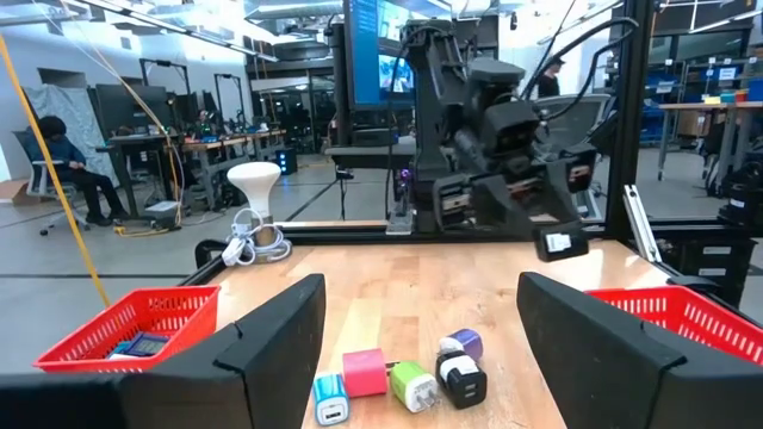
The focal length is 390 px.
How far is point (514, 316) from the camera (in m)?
0.486
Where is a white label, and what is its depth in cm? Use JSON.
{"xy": [557, 240], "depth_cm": 36.0}
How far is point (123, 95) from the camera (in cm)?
366.4
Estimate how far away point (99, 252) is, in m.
3.362
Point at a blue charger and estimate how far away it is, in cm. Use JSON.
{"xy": [329, 395], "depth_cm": 34.0}
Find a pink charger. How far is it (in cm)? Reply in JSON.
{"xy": [364, 362], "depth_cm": 37.0}
